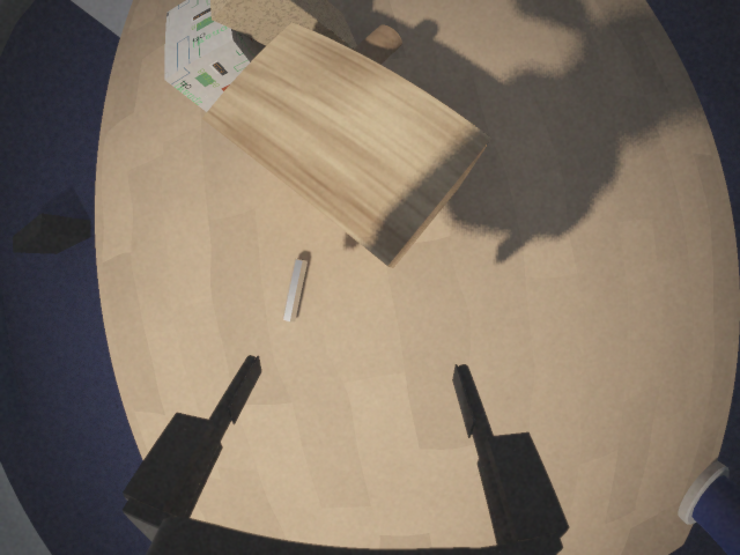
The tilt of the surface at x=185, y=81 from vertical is 0 deg.
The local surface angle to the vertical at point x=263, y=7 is 0 deg.
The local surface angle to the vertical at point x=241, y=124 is 90 deg.
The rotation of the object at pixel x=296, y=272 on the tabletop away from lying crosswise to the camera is 77 deg.
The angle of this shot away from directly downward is 6 deg.
